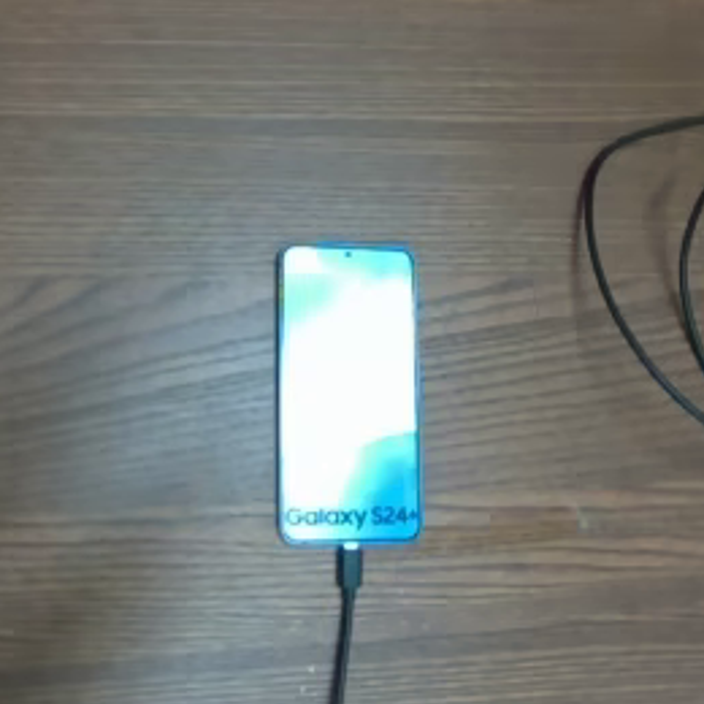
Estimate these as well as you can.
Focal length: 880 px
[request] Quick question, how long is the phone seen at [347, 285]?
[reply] 15.6 centimeters
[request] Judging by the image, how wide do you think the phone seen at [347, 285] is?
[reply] 7.5 centimeters
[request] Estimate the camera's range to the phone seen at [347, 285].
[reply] 47.9 centimeters
